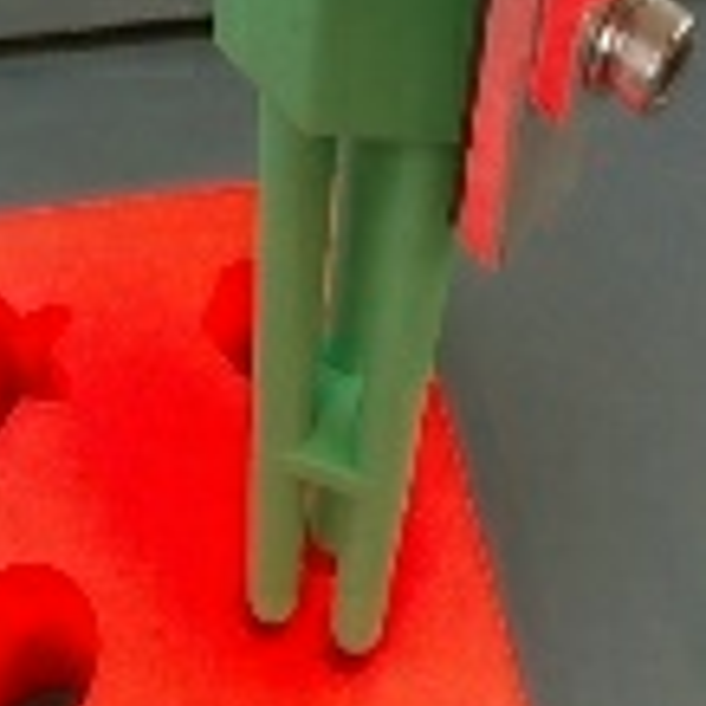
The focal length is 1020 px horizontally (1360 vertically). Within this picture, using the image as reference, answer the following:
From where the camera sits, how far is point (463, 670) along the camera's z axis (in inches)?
9.48

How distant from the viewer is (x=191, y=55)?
16.34 inches

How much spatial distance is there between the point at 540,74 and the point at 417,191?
0.03 m

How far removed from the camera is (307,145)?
0.489ft

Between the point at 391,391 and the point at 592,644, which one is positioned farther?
the point at 592,644

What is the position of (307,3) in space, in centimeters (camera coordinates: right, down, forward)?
(-0.5, -3.1, 11.8)

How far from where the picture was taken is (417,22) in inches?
4.67

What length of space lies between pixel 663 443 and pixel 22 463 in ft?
0.68

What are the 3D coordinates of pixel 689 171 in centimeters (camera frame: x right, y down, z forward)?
(13.6, -5.5, 40.9)

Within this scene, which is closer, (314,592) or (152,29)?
(314,592)

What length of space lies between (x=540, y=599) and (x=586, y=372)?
71 mm

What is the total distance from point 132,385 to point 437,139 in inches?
6.31

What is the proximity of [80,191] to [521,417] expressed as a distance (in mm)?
171

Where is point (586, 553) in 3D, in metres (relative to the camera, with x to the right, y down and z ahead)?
(0.072, 0.047, 0.320)

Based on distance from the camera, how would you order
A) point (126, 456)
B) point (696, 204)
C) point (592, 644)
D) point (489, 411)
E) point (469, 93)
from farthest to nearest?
point (696, 204) → point (489, 411) → point (592, 644) → point (126, 456) → point (469, 93)

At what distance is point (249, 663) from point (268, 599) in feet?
0.07

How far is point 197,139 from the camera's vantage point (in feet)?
1.28

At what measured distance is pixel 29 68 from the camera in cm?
40.3

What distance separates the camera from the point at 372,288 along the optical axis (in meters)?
0.16

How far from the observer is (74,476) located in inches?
10.08

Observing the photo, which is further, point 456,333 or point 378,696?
point 456,333

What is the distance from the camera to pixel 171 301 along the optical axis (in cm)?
28.6

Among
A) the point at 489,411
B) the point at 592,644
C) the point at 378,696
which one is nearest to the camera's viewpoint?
the point at 378,696
